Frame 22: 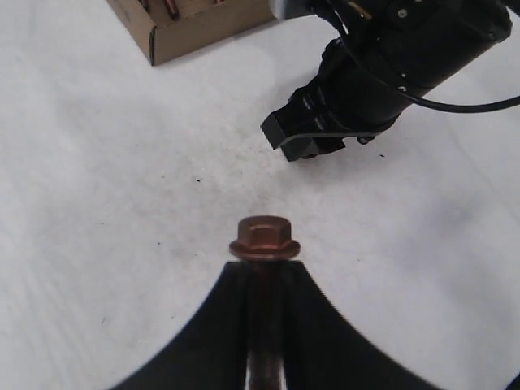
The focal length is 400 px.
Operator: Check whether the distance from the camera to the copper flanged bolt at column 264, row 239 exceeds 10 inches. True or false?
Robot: False
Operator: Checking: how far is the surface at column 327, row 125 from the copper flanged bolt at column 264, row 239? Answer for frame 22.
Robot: Approximately 7.3 inches
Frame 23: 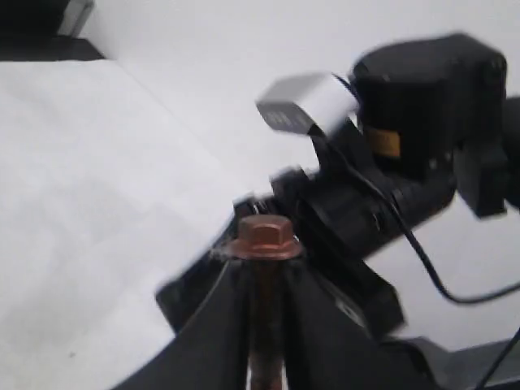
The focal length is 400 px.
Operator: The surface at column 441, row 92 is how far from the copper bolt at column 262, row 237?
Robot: Approximately 6.9 inches
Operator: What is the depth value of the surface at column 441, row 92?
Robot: Approximately 9.2 inches
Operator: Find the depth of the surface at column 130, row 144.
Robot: Approximately 27.6 inches
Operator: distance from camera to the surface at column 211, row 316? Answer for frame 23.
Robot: Approximately 3.3 inches
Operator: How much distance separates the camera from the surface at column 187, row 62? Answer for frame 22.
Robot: Approximately 15.0 inches
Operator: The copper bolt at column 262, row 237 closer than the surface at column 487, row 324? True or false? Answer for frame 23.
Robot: True
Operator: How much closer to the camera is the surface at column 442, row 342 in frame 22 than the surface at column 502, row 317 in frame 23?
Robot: 10.7 inches
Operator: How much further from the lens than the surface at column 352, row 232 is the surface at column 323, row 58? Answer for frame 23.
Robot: Approximately 13.7 inches
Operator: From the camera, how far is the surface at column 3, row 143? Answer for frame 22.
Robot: Approximately 12.4 inches
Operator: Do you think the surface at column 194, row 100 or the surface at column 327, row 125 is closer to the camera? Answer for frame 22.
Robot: The surface at column 327, row 125
